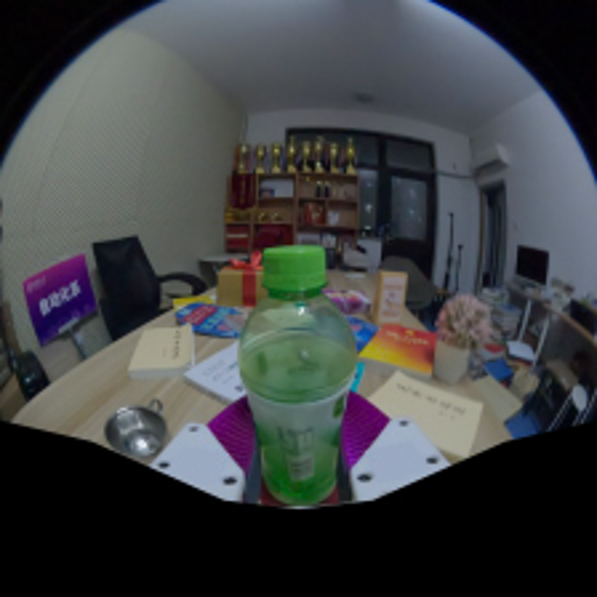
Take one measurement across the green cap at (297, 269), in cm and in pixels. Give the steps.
Physical size ≈ 2.3 cm
Edges: (265, 269), (323, 269)
Size in the image = 323 - 265 = 58 px
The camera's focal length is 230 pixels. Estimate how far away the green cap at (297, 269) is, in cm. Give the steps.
Distance = focal length × physical size / size in the image = 230 × 2.3 / 58 = 9.1 cm
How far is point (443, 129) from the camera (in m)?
2.406
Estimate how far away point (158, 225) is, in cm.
172.7
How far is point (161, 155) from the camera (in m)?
1.488
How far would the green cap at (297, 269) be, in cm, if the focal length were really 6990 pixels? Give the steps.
Distance = focal length × physical size / size in the image = 6990 × 2.3 / 58 = 277.2 cm
